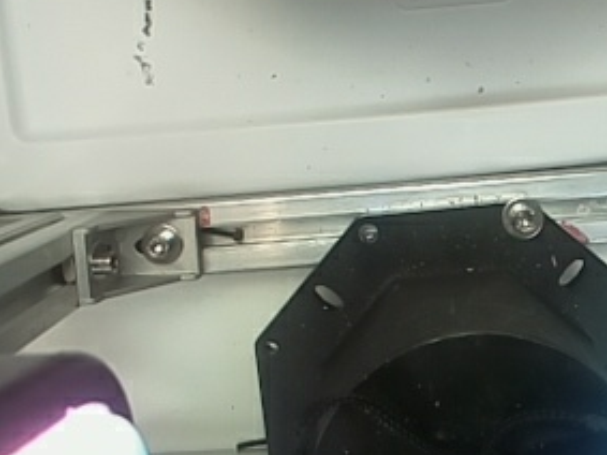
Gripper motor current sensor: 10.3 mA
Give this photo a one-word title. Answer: Framework
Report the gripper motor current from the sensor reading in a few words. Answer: 10.3 mA
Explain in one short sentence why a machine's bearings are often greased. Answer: Grease reduces friction and wear between the moving parts.
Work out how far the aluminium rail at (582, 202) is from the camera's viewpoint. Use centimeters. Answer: about 27.1 cm
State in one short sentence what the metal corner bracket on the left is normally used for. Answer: It joins two pieces of frame together at an angle.
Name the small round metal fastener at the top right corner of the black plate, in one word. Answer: Screw
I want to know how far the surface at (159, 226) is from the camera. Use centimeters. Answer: about 28.8 cm
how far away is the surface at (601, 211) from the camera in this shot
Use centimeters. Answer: about 27.1 cm
